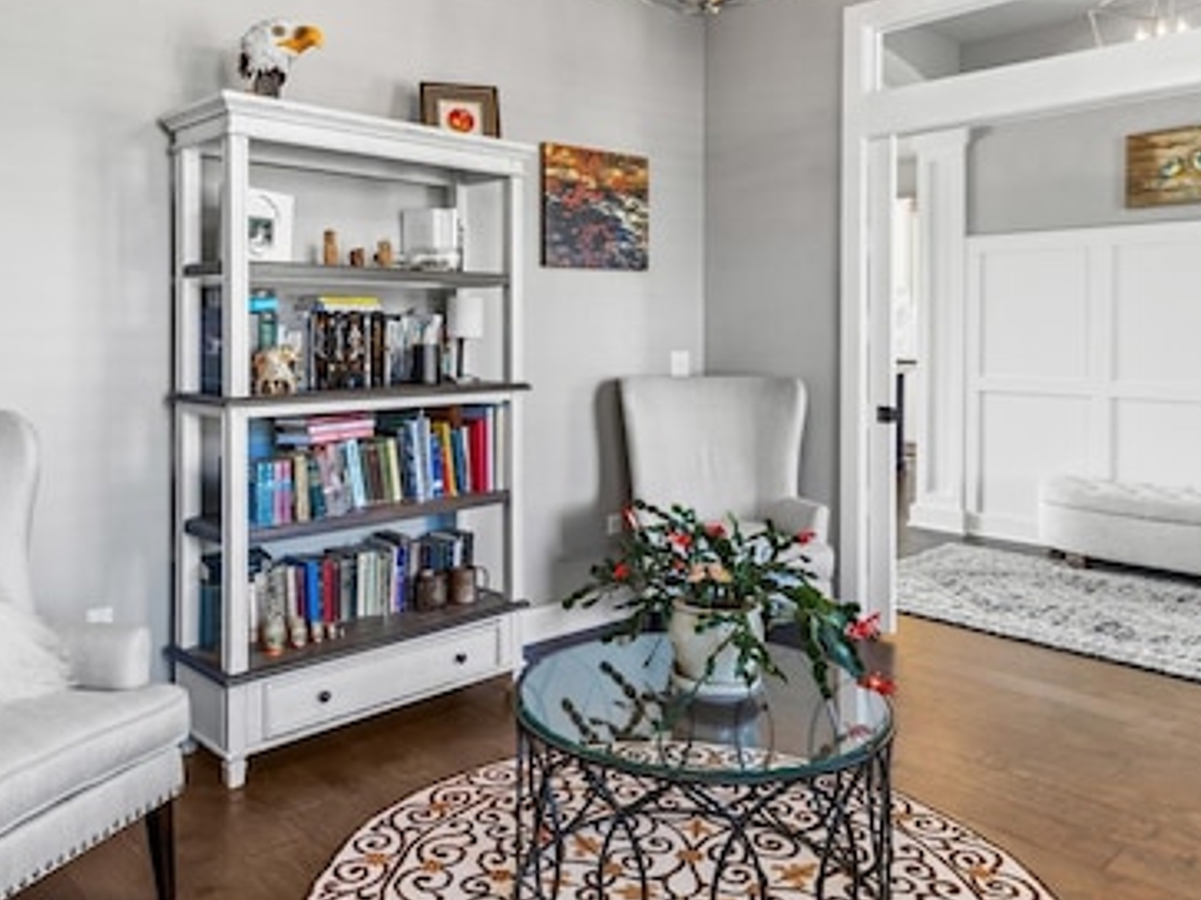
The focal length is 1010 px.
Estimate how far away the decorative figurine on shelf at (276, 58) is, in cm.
311.5
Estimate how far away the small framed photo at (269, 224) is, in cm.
322.3
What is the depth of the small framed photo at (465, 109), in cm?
375.4
